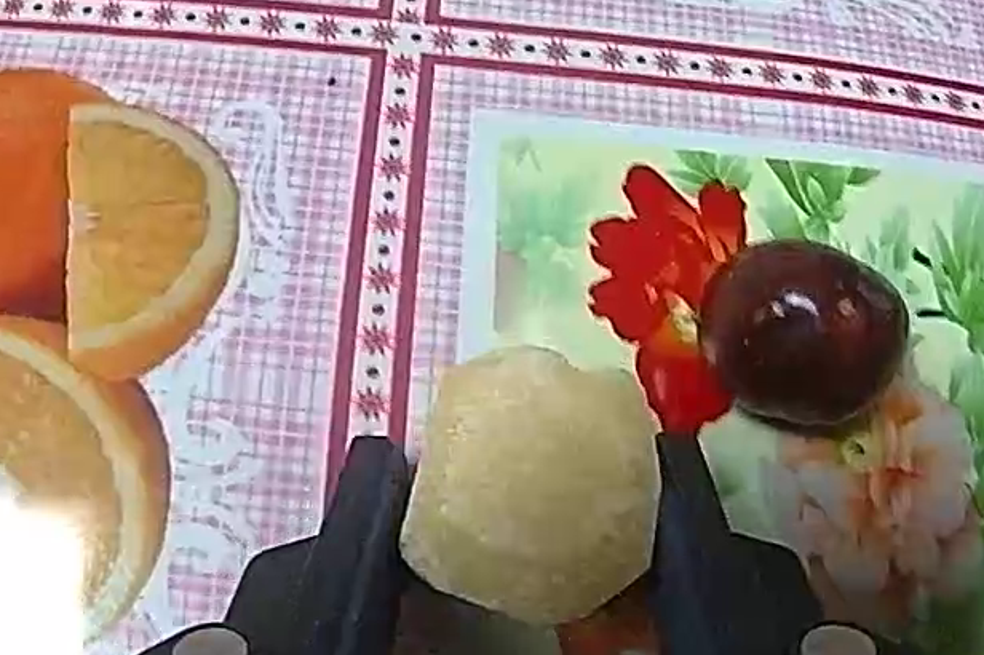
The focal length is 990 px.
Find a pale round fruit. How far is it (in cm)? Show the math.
Position in the image: (537, 457)
Edge pixels: (512, 617), (565, 358)
Span in pixels = sqrt((565 - 512)**2 + (617 - 358)**2) = 264 px
Physical span ~ 3.0 cm
Distance from the camera = focal length * physical span / span in pixels = 990 * 3.0 / 264 = 11.2 cm
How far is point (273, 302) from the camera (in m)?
0.137
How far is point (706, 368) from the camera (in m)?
0.141
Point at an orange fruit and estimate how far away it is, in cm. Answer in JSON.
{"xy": [13, 472], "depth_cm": 12.0}
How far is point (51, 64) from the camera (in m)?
0.148
